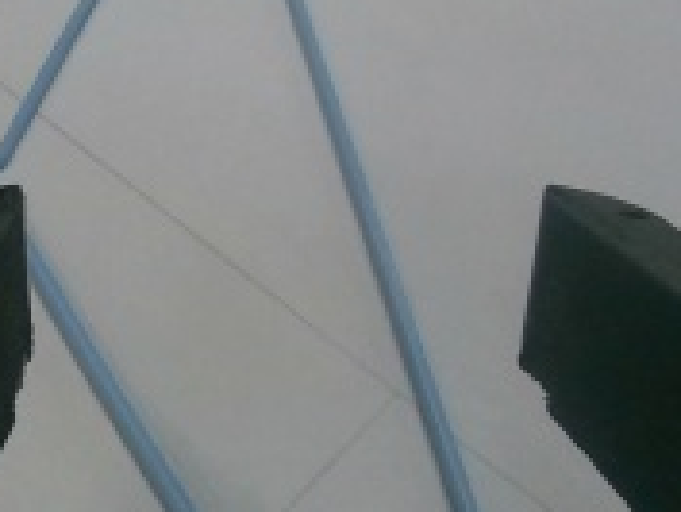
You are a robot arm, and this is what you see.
### What is the distance between the camera and the point at (309, 132)?
Options: 4.5 inches | 9.6 inches
9.6 inches

### What is the distance between the camera and the point at (209, 463)?
Options: 3.6 inches | 1.8 inches | 14.7 inches | 7.3 inches
7.3 inches

### What is the distance between the camera and the point at (513, 28)?
Options: 10.6 inches | 6.6 inches
10.6 inches

### What is the distance between the camera and the point at (21, 436)?
Options: 5.0 inches | 3.3 inches | 10.8 inches | 7.3 inches
7.3 inches

